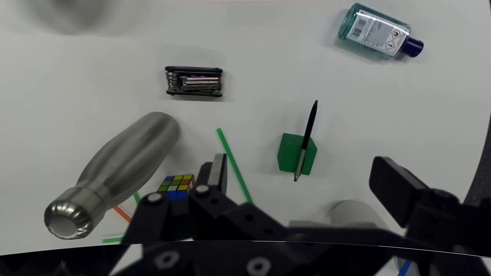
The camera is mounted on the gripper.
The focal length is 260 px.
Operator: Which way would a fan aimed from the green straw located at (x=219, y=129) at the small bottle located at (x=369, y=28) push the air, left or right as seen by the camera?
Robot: right
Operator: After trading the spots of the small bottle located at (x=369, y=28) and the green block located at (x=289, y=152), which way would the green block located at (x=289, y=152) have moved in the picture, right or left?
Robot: right
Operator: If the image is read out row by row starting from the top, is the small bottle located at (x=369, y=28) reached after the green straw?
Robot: no
